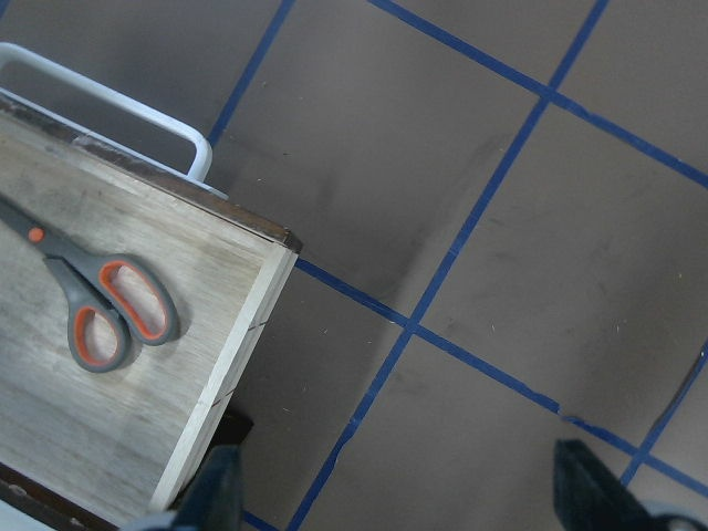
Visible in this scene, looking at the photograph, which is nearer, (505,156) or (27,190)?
(27,190)

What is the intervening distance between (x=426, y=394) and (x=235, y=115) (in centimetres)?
31.0

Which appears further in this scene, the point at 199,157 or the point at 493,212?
the point at 493,212

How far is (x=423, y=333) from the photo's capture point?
1.539 ft

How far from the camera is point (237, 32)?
0.464m

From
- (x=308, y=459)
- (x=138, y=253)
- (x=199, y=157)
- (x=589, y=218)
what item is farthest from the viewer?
(x=308, y=459)

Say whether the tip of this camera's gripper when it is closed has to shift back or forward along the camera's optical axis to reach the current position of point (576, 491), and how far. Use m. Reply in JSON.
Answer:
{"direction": "back", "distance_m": 0.031}

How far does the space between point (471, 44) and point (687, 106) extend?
0.193 meters

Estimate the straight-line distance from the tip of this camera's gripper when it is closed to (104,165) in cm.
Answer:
25.1

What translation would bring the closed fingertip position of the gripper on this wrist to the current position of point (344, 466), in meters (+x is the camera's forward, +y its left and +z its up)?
(0.321, 0.022, -0.129)

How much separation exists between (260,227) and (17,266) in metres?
0.200

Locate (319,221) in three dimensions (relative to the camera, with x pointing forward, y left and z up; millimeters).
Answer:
(470, 33, 42)

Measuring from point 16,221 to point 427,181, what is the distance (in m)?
0.324

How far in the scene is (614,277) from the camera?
0.454 m

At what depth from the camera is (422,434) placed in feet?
1.558

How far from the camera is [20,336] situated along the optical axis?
364mm

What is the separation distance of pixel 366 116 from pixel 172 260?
21.4cm

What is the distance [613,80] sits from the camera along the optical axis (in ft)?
1.454

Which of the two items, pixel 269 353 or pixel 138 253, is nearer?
pixel 138 253

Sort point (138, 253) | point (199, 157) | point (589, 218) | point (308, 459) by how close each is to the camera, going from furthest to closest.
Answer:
1. point (308, 459)
2. point (589, 218)
3. point (138, 253)
4. point (199, 157)

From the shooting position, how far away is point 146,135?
476 mm

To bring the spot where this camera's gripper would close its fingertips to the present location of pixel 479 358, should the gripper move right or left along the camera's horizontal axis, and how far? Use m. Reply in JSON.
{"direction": "right", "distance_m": 0.101}

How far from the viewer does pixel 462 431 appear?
0.472 meters

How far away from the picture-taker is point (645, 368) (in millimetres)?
457

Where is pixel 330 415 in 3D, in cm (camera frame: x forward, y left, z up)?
(48.0, 2.4, -13.8)

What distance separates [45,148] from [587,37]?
43.5 centimetres

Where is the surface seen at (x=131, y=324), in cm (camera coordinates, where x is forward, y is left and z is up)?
(35.3, 15.4, -3.9)
